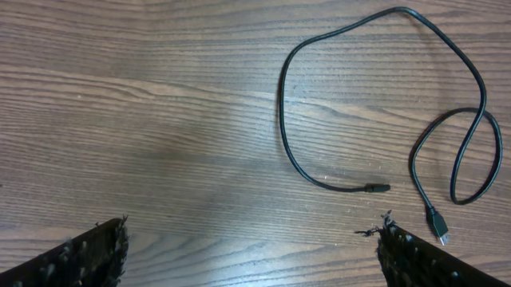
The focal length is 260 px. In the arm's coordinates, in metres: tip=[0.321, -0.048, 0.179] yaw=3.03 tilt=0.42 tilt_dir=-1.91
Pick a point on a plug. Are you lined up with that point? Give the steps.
Plug: at (435, 220)
Where the gripper would land: (238, 166)
Offset right in the picture: about 0.232 m
Offset up in the picture: about -0.066 m
Picture right, in the arm's axes = (cos(yaw), sin(yaw)) = (cos(3.03), sin(3.03)) = (-0.994, 0.111)
Picture up, in the arm's axes = (-sin(yaw), cos(yaw)) = (-0.111, -0.994)
Move = offset right * picture right + offset up * picture up = 0.232 * (-0.994, 0.111) + (-0.066) * (-0.111, -0.994) = (-0.223, 0.091) m
Goal = tip + move = (0.321, -0.048) + (-0.223, 0.091) = (0.098, 0.043) m
Distance to move = sqrt((-0.223)^2 + 0.091^2) = 0.241 m
Lined up (within 0.02 m)? 0.241 >= 0.02, so no
